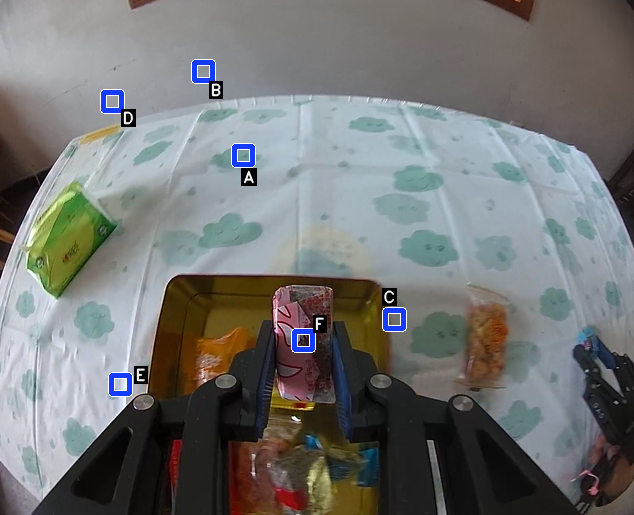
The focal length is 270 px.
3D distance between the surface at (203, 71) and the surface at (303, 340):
117.1 centimeters.
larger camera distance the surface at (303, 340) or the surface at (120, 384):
The surface at (120, 384).
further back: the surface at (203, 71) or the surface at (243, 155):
The surface at (203, 71).
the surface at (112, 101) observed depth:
87.2 centimeters.
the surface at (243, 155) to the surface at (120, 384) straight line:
31.4 centimeters.
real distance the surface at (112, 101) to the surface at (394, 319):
144.9 centimeters.
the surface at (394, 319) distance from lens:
24.0 centimeters.
